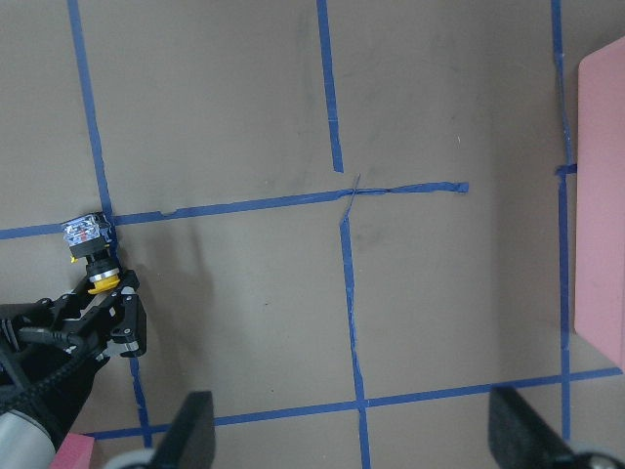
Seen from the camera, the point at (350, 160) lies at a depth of 47.0 cm.
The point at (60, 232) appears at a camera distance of 47.1 cm.
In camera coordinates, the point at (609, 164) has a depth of 42.3 cm.
